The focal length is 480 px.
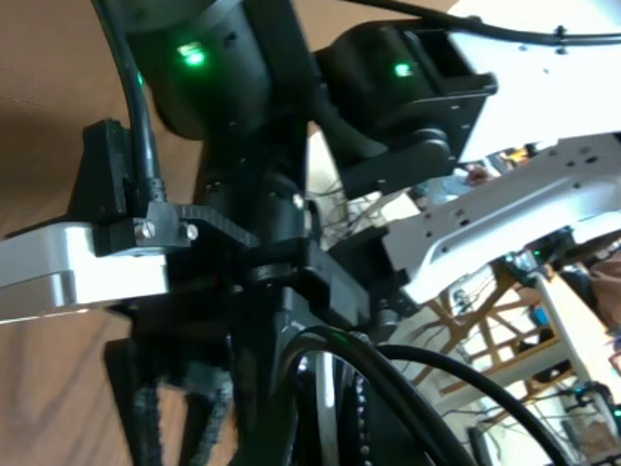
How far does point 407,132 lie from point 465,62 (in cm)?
5.4

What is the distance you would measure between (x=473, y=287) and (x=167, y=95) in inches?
103.56

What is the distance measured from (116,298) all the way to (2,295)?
0.104 feet

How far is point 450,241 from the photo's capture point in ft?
1.24

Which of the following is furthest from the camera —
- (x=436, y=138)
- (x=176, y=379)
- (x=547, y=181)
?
(x=547, y=181)

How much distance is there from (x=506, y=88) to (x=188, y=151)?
43.7 cm

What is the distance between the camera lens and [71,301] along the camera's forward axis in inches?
5.06

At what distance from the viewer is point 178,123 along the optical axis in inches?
8.13

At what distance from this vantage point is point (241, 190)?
0.21 m

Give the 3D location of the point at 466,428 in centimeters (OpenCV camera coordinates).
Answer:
(87.2, 109.0, 262.8)

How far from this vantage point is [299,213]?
0.22 meters

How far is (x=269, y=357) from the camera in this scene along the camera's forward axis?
6.43 inches

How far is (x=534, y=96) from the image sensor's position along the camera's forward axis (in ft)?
0.81

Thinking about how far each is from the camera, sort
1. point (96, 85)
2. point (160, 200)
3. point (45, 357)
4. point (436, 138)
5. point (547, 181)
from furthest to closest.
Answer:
point (96, 85)
point (547, 181)
point (45, 357)
point (436, 138)
point (160, 200)

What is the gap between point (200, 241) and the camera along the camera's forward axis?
7.03 inches

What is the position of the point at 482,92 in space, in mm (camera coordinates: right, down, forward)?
(83, -68, 228)

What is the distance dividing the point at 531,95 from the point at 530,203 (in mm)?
139

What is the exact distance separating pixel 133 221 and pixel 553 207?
1.066ft

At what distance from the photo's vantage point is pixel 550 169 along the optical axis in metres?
0.36

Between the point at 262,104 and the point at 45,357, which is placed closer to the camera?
the point at 262,104

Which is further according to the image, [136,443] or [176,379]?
[176,379]

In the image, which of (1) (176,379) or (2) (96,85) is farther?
(2) (96,85)

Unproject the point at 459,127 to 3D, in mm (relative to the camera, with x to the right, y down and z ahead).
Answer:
(74, -52, 235)
